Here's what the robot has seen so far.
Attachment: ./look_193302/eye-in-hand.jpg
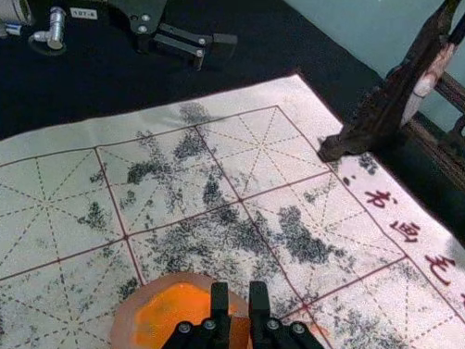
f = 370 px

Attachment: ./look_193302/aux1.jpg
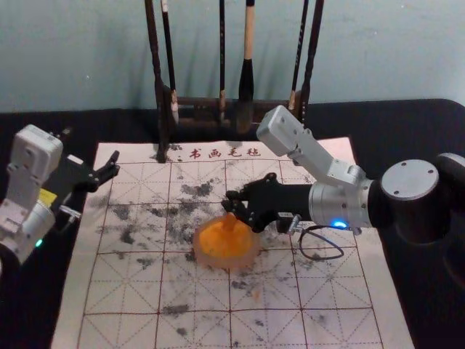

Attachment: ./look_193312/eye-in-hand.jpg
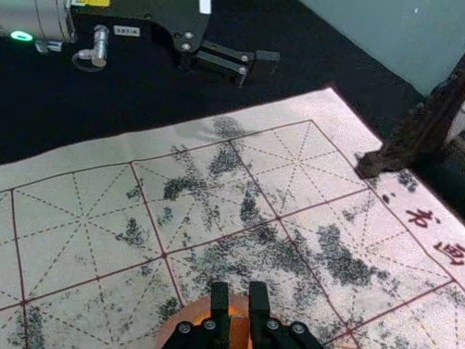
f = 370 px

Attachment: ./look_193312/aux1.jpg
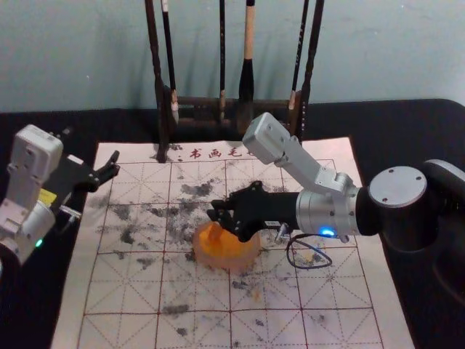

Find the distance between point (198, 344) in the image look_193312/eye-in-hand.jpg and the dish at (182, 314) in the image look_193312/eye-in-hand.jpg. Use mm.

112

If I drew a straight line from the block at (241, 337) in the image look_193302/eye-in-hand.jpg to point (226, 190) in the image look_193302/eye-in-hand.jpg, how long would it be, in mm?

177

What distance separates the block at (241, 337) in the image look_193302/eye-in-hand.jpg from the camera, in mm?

146

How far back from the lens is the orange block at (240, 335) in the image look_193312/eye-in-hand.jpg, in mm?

146

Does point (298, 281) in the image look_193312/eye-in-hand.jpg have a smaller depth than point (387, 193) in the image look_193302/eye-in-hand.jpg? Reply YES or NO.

YES

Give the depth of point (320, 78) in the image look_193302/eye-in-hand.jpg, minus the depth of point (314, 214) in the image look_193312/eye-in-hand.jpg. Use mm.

132

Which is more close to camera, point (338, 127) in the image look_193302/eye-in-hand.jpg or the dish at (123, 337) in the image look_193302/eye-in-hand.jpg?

dish at (123, 337) in the image look_193302/eye-in-hand.jpg

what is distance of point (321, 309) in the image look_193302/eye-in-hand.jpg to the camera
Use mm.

255

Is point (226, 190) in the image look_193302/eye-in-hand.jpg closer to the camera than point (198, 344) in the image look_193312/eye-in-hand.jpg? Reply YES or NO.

NO

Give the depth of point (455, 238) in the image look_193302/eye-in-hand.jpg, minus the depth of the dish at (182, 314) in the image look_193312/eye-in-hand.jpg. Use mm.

78

